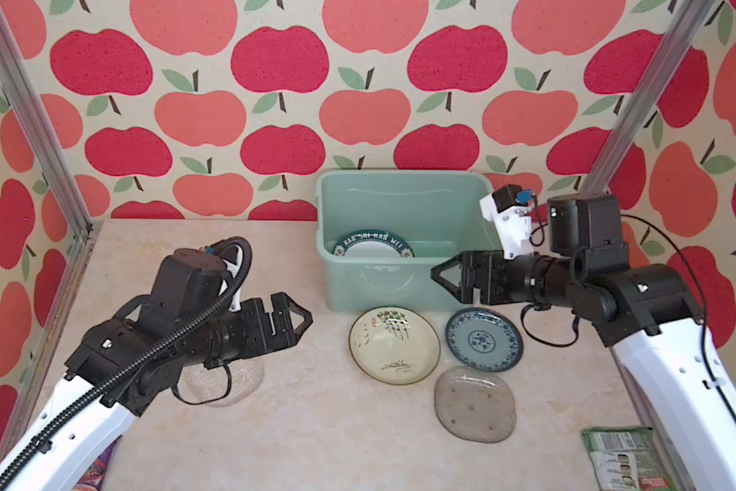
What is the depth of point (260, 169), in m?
1.16
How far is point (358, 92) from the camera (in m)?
1.02
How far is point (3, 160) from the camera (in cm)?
96.8
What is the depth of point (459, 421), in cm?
92.1
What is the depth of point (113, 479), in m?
0.86
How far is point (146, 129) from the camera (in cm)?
108.1
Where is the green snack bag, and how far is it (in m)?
(638, 461), 0.858 m
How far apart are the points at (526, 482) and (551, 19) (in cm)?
80.6
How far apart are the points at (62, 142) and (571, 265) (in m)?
1.01
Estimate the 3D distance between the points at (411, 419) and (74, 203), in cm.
89.0
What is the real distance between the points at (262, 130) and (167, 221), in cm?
34.2
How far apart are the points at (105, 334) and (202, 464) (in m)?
0.49
